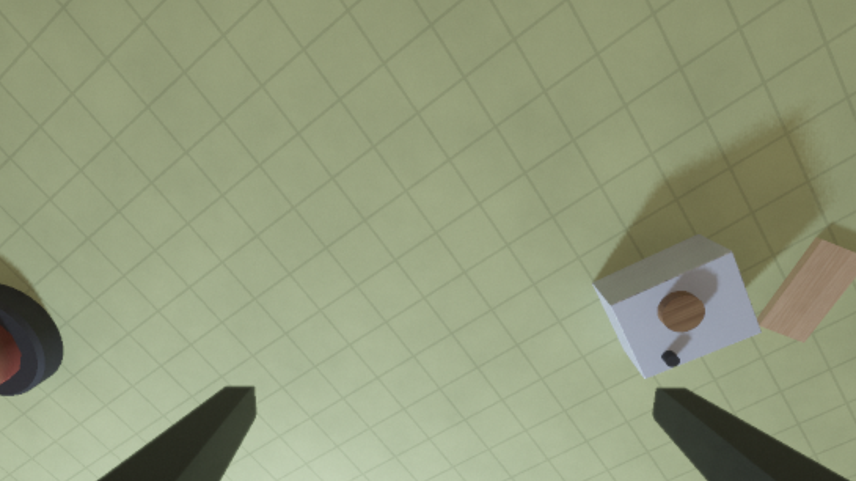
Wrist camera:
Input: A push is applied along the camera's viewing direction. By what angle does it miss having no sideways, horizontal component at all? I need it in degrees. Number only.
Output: 17
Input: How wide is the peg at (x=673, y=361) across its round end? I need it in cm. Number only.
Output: 0.8
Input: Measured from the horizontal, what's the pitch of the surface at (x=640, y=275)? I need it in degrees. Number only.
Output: 90
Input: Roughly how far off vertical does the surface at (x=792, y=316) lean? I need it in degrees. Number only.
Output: 90
